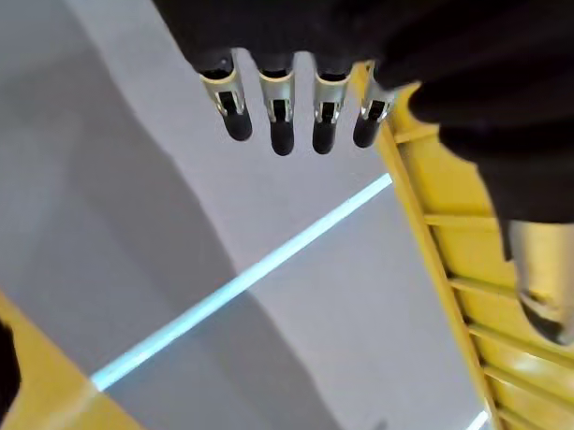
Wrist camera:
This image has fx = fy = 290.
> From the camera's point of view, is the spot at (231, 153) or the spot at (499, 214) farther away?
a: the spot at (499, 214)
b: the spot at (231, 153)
b
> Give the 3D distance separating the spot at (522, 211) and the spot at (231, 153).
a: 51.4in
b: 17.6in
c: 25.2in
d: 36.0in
c
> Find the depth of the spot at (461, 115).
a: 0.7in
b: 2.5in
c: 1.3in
b
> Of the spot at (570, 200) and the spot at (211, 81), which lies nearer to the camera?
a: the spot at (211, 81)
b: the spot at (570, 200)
b
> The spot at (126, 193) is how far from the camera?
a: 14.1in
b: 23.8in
b
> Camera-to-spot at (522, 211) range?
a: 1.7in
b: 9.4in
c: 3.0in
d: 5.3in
c
